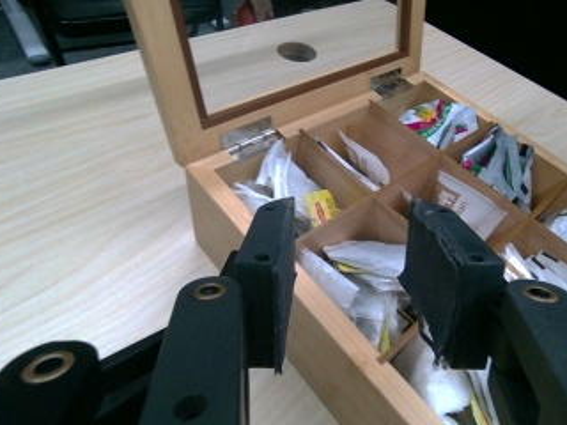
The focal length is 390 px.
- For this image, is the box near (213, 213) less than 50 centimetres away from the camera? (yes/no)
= yes
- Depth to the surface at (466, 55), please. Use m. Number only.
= 0.515
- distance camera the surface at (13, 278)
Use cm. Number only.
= 25.9
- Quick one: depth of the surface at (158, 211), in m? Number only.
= 0.301
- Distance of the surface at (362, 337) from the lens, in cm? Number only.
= 16.9
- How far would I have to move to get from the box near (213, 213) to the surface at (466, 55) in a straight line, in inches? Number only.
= 18.5
